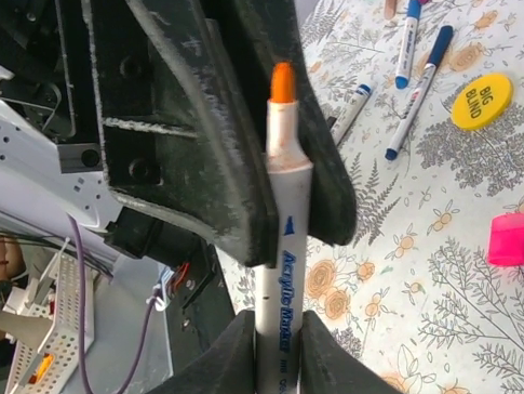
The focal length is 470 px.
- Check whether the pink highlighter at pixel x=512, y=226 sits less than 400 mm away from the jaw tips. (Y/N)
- Y.
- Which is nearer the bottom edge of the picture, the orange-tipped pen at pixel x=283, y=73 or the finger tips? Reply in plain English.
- The finger tips are nearer the bottom of the picture than the orange-tipped pen at pixel x=283, y=73.
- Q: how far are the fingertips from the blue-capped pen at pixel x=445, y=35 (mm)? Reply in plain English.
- Distance is 402 mm.
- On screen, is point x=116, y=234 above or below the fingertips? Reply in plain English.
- Point x=116, y=234 appears above the fingertips in the image.
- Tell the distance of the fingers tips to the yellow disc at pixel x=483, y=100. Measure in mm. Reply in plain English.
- Roughly 313 mm.
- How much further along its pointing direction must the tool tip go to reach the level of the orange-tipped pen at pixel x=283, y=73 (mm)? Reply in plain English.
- Approximately 12 mm.
